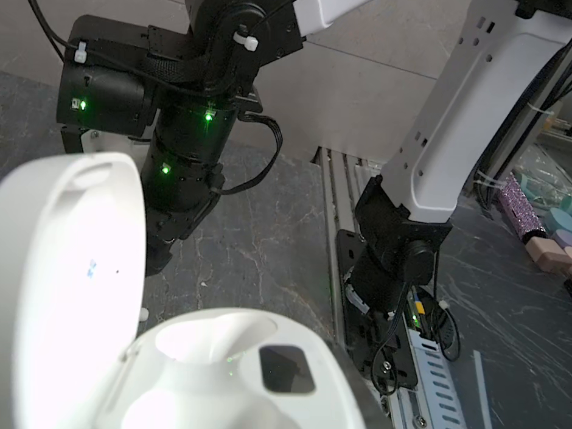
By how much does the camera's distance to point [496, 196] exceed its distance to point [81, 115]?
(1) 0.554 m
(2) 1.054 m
(1) 0.554 m
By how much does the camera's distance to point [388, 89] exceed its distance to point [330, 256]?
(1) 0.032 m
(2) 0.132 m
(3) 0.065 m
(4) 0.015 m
(2) 0.132 m
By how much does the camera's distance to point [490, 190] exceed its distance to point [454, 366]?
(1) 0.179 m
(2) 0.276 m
(2) 0.276 m
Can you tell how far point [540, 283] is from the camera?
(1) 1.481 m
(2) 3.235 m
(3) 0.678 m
(3) 0.678 m
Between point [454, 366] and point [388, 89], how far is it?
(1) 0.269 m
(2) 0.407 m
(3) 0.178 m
(2) 0.407 m
